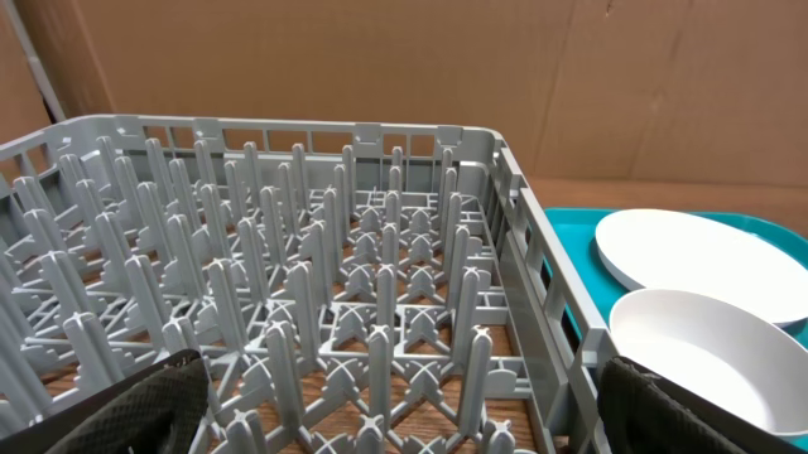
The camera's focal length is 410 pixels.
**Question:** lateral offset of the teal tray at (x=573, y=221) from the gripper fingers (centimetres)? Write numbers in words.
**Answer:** right: twenty centimetres

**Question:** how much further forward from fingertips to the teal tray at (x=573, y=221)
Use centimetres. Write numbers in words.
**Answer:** thirty-six centimetres

